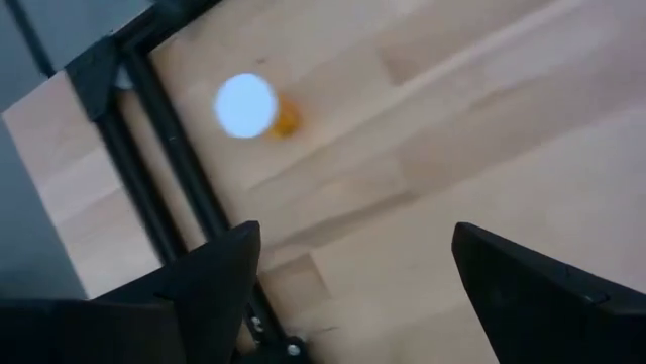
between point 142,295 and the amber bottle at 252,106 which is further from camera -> The amber bottle at 252,106
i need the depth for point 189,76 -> 31.1 cm
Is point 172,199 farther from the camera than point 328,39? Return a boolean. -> True
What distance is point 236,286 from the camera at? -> 9.0 cm
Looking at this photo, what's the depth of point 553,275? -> 7.0 cm
